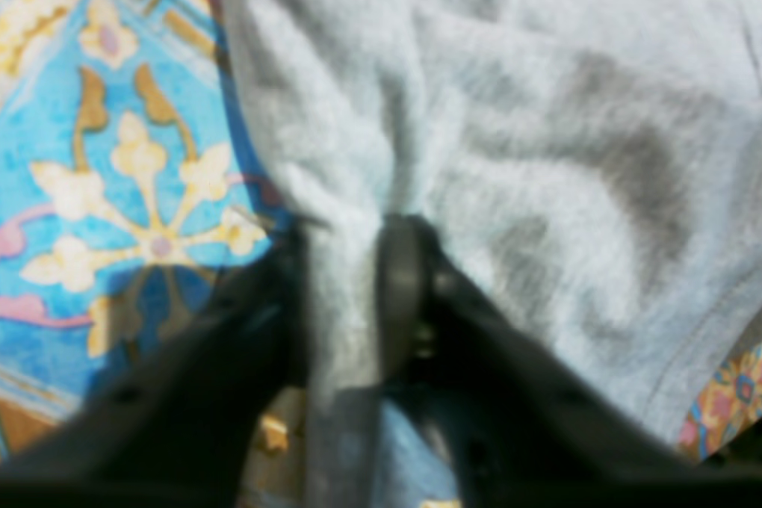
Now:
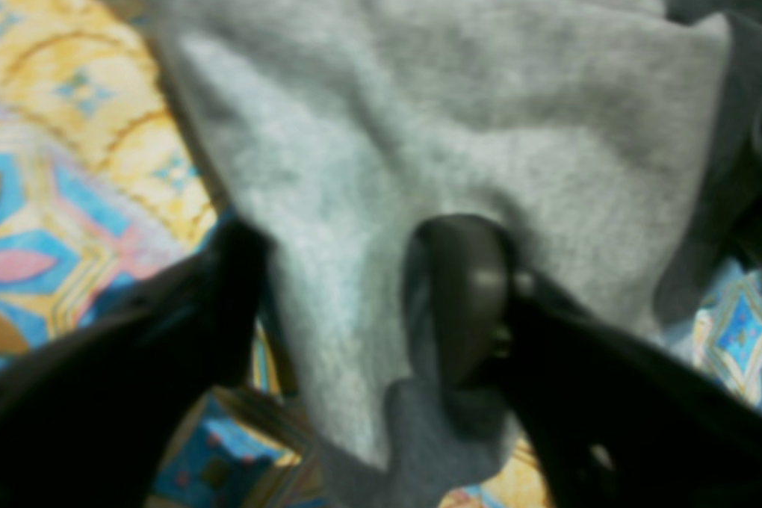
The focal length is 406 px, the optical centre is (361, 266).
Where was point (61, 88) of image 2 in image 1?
out of view
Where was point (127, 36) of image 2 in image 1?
out of view
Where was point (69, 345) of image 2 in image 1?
on the gripper
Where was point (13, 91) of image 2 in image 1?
out of view
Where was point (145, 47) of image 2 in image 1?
out of view
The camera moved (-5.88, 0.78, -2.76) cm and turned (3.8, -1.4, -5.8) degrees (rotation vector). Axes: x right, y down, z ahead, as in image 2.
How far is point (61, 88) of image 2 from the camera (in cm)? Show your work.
Match in image 1: out of view, so can't triangulate
Depth ≈ 10.4 cm
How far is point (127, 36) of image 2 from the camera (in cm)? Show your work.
Match in image 1: out of view, so can't triangulate
Depth ≈ 10.8 cm
